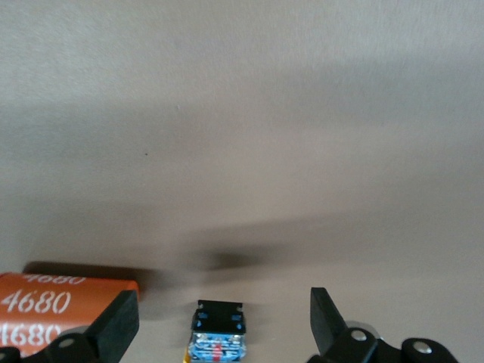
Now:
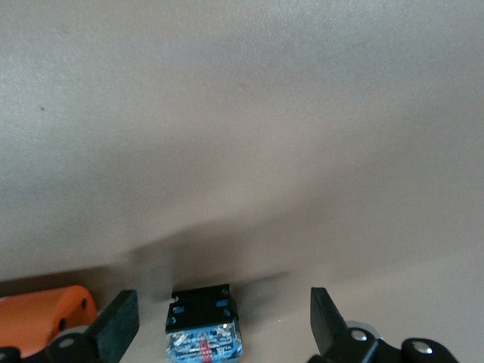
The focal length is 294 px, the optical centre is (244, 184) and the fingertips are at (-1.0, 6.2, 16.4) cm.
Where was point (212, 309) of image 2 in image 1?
[228, 321]
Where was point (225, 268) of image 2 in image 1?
[243, 291]
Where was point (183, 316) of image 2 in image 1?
[206, 321]
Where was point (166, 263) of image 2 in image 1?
[200, 277]
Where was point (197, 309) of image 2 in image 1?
[216, 318]
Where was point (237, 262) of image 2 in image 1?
[251, 286]
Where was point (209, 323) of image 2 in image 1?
[225, 331]
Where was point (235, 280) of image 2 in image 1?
[248, 301]
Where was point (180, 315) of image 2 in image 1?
[204, 320]
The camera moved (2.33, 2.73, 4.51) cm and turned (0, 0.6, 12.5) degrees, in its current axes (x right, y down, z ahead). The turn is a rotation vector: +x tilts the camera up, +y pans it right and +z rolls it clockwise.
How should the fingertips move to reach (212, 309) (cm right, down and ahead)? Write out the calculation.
In image 1: (228, 321)
Lens distortion: small
With the camera's turn undone = (228, 321) rotated by (0, -0.6, -12.5) degrees = (255, 322)
Disparity in x = 255 - 212 = 43 px
Pixels from centre = 255 - 244 = 11 px
Depth = (focal length · move right - pixels from centre · move ahead) / disparity = (294 · 2.33 - 11 · 4.51) / 43 = (685.02 - 49.61) / 43 = 635.41 / 43 = 14.8 cm
Right of the camera = (x - centre x) · depth / focal length = (212 - 244) · 14.8 / 294 = -1.6 cm
Down from the camera = (y - centre y) · depth / focal length = (309 - 184) · 14.8 / 294 = 6.3 cm
Offset = (right, down, depth) - fingertips = (-1.6, 6.3, 14.8) - (-1.0, 6.2, 16.4) = (-0.6, 0.1, -1.6) cm
Is that point where the fingertips would close? yes
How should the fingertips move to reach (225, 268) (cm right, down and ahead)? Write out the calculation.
In image 1: (243, 291)
Lens distortion: small
With the camera's turn undone = (243, 291) rotated by (0, -0.6, -12.5) degrees = (263, 289)
Disparity in x = 263 - 225 = 38 px
Pixels from centre = 263 - 244 = 19 px
Depth = (focal length · move right - pixels from centre · move ahead) / disparity = (294 · 2.33 - 19 · 4.51) / 38 = (685.02 - 85.69) / 38 = 599.33 / 38 = 15.8 cm
Right of the camera = (x - centre x) · depth / focal length = (225 - 244) · 15.8 / 294 = -1.0 cm
Down from the camera = (y - centre y) · depth / focal length = (268 - 184) · 15.8 / 294 = 4.5 cm
Offset = (right, down, depth) - fingertips = (-1.0, 4.5, 15.8) - (-1.0, 6.2, 16.4) = (0.0, -1.7, -0.6) cm
Is that point where the fingertips would close? maybe
